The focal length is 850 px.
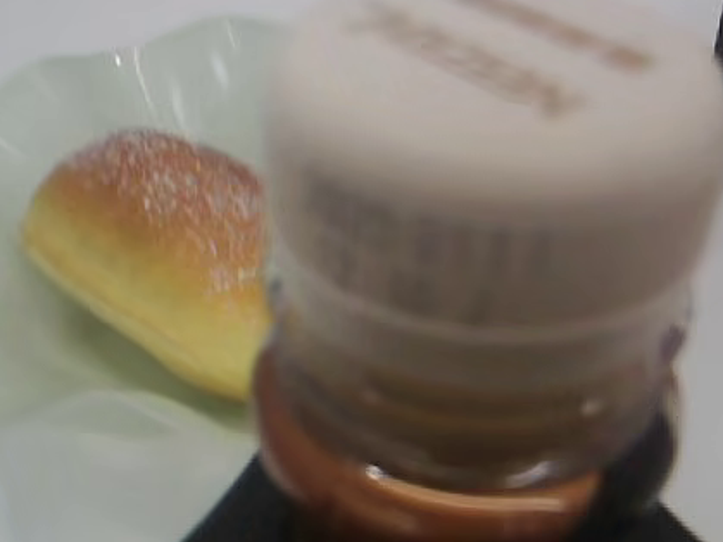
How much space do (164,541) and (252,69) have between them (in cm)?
19.2

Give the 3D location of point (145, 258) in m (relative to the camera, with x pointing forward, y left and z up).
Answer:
(0.236, 0.058, 0.004)

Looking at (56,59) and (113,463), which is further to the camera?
(56,59)

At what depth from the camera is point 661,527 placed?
0.089m

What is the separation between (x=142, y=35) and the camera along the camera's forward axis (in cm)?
48.4

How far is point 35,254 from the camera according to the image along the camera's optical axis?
26.9cm

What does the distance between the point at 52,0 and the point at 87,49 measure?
0.082m

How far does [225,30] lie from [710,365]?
22.5 centimetres

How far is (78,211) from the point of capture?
0.253 m

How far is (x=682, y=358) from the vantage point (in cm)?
26.2

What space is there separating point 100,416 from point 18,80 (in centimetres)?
13.4

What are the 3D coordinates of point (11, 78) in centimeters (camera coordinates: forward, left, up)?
(31.5, 12.4, 6.9)

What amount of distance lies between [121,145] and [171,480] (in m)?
0.097

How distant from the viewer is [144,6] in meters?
0.518

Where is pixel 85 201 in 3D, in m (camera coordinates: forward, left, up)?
(0.252, 0.079, 0.020)

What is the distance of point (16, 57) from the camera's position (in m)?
0.474

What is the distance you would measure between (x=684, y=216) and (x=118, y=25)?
34.2 centimetres

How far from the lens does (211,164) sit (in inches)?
9.73

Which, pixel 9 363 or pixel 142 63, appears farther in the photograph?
pixel 142 63

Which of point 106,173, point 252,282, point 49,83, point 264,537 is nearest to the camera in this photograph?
point 264,537

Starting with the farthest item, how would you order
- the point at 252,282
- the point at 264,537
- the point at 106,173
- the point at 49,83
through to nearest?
the point at 49,83 > the point at 106,173 > the point at 252,282 > the point at 264,537

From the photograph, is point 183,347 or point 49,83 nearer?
point 183,347

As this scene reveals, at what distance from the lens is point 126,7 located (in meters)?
0.517
